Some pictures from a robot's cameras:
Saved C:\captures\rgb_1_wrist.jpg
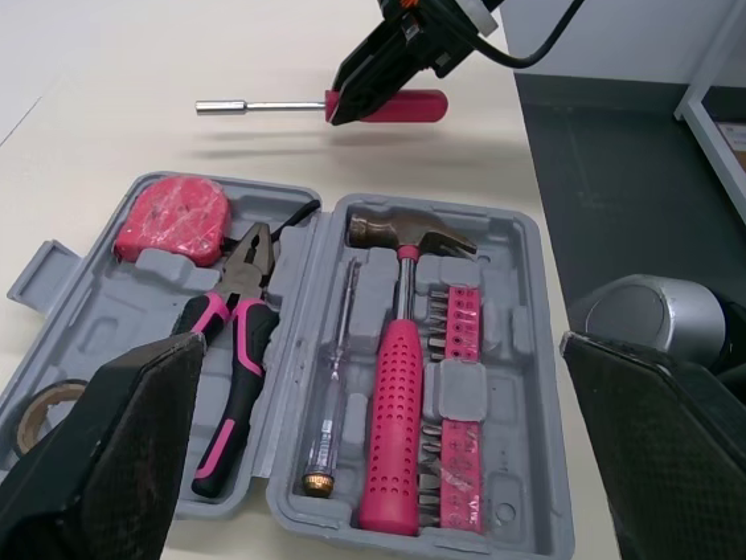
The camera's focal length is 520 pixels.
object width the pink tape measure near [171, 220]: 58 mm
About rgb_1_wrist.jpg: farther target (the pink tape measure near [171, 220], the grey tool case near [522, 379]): The pink tape measure
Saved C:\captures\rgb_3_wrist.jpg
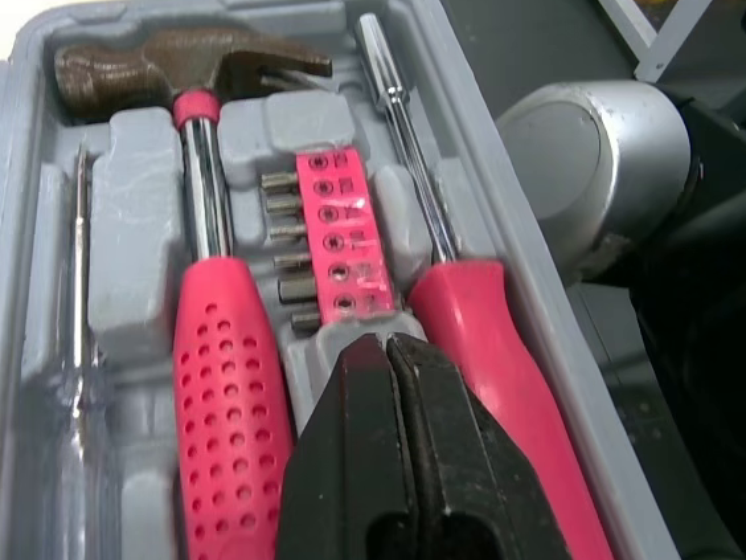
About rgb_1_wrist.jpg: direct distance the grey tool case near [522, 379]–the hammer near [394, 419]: 73 mm
